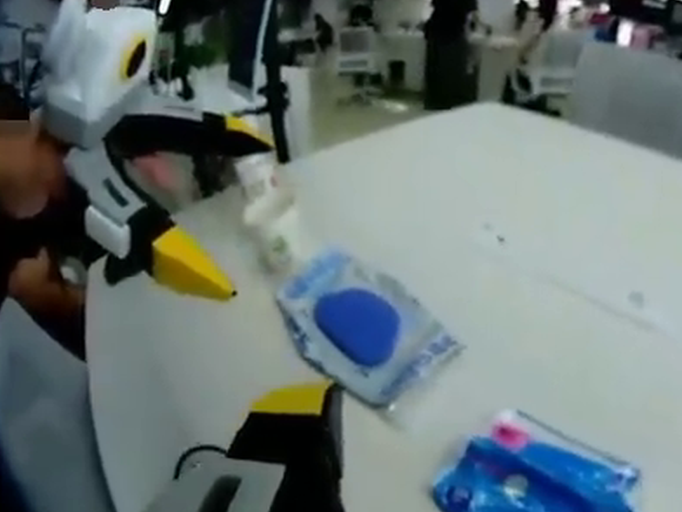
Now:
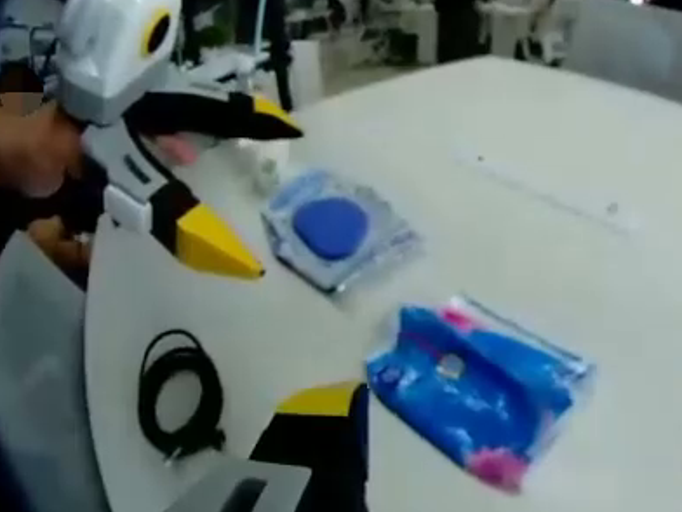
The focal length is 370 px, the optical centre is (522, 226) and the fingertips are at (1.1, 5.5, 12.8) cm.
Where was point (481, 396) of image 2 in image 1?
[545, 508]
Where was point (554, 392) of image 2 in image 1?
[610, 501]
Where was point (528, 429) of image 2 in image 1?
out of view
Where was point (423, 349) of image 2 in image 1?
[487, 470]
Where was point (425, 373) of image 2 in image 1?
[493, 493]
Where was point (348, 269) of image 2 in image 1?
[391, 381]
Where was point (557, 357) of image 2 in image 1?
[605, 464]
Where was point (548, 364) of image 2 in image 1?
[599, 472]
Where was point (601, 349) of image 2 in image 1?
[642, 452]
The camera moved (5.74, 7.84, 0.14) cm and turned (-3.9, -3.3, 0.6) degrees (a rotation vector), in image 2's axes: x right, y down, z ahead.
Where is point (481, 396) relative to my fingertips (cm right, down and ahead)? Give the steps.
In image 1: (545, 508)
Lens distortion: too large to triangulate
Estimated depth ≈ 21.5 cm
Right of the camera ≈ -2.6 cm
Down from the camera ≈ 10.7 cm
From the fingertips = (right, down, depth) - fingertips = (-2.6, 10.7, 21.5) - (1.1, 5.5, 12.8) = (-3.7, 5.2, 8.7) cm
Between the fingers? no
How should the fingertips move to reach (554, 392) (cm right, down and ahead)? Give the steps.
In image 1: (610, 501)
Lens distortion: too large to triangulate
Estimated depth ≈ 19.9 cm
Right of the camera ≈ 1.9 cm
Down from the camera ≈ 9.6 cm
From the fingertips = (right, down, depth) - fingertips = (1.9, 9.6, 19.9) - (1.1, 5.5, 12.8) = (0.8, 4.1, 7.1) cm
Between the fingers? no
